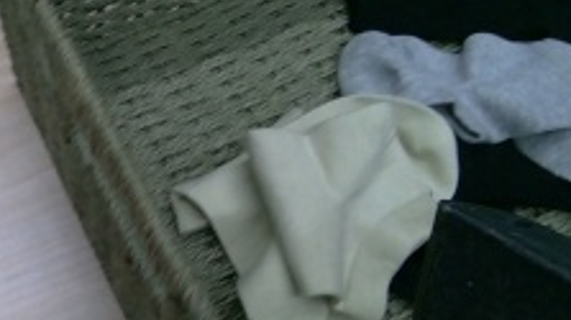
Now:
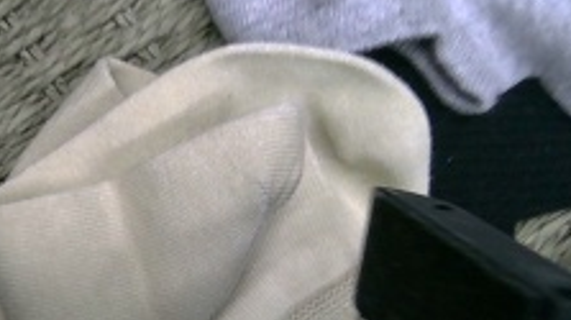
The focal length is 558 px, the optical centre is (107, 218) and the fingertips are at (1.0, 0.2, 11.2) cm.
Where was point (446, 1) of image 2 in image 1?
[458, 96]
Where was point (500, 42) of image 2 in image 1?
[488, 118]
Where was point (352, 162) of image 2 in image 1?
[418, 152]
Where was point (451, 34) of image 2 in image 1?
[461, 107]
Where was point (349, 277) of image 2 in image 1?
[420, 200]
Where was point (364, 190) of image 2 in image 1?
[425, 165]
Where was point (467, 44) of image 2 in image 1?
[470, 113]
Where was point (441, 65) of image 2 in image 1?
[456, 117]
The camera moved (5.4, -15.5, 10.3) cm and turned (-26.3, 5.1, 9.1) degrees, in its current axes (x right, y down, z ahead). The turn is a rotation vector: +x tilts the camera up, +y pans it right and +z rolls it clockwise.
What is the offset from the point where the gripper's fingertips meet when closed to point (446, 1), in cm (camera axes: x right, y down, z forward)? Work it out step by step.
Match in image 1: (458, 96)
Lens distortion: small
Without the rotation = (458, 96) rotated by (26.3, -5.1, -9.1) degrees = (424, -279)
Disparity in y = -279 - 1 = -280 px
Pixels from centre = -279 - 218 = -497 px
Depth = (focal length * move down - pixels from centre * move ahead) / disparity = (558 * (-15.5) - (-497) * 10.3) / (-280) = (-8649 - (-5119.1)) / (-280) = -3529.9 / (-280) = 12.6 cm
Right of the camera = (x - centre x) * depth / focal length = (446 - 107) * 12.6 / 558 = 7.7 cm
Down from the camera = (y - centre y) * depth / focal length = (1 - 218) * 12.6 / 558 = -4.9 cm
Offset = (right, down, depth) - fingertips = (7.7, -4.9, 12.6) - (1.0, 0.2, 11.2) = (6.7, -5.1, 1.4) cm
Would the fingertips close on that exact spot? no
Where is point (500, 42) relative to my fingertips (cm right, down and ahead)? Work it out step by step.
Match in image 1: (488, 118)
Lens distortion: small
Without the rotation = (488, 118) rotated by (26.3, -5.1, -9.1) degrees = (454, -250)
Disparity in y = -250 - 42 = -292 px
Pixels from centre = -250 - 218 = -468 px
Depth = (focal length * move down - pixels from centre * move ahead) / disparity = (558 * (-15.5) - (-468) * 10.3) / (-292) = (-8649 - (-4820.4)) / (-292) = -3828.6 / (-292) = 13.1 cm
Right of the camera = (x - centre x) * depth / focal length = (500 - 107) * 13.1 / 558 = 9.2 cm
Down from the camera = (y - centre y) * depth / focal length = (42 - 218) * 13.1 / 558 = -4.1 cm
Offset = (right, down, depth) - fingertips = (9.2, -4.1, 13.1) - (1.0, 0.2, 11.2) = (8.2, -4.3, 1.9) cm
Would the fingertips close on that exact spot? no
